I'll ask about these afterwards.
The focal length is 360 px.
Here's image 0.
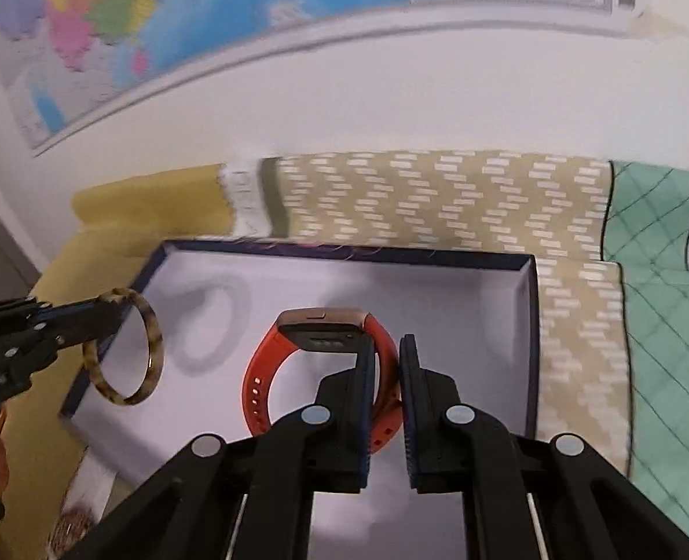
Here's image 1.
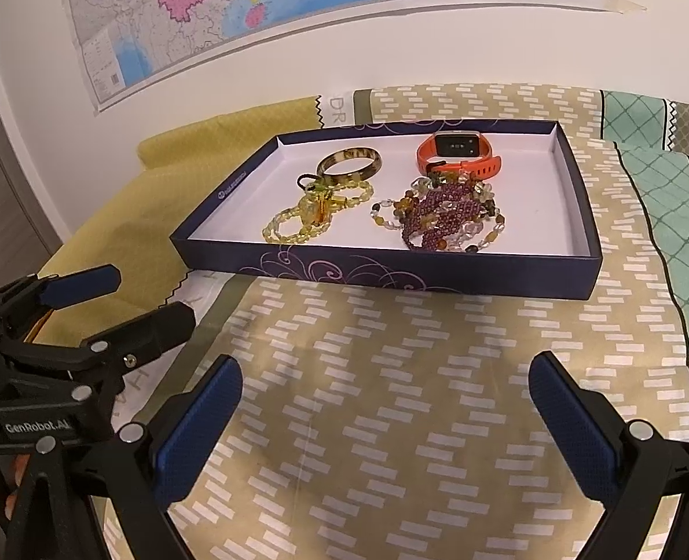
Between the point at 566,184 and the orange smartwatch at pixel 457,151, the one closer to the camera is the point at 566,184.
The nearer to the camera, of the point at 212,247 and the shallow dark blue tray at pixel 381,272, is the shallow dark blue tray at pixel 381,272.
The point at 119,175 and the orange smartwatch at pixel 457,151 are 81.4 cm apart.
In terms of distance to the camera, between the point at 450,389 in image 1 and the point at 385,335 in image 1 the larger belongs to the point at 385,335 in image 1.
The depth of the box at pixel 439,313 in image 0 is 20.5 cm.
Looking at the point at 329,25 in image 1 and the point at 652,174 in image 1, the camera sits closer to the point at 652,174 in image 1.
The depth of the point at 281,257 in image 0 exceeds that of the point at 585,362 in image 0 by 9.6 cm.
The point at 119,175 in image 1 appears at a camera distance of 73.4 cm.
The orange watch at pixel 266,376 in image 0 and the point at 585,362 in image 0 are 16.4 cm apart.
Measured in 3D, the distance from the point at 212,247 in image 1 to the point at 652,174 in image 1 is 37.0 cm.
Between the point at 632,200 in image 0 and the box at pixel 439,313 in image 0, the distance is 17.1 cm.
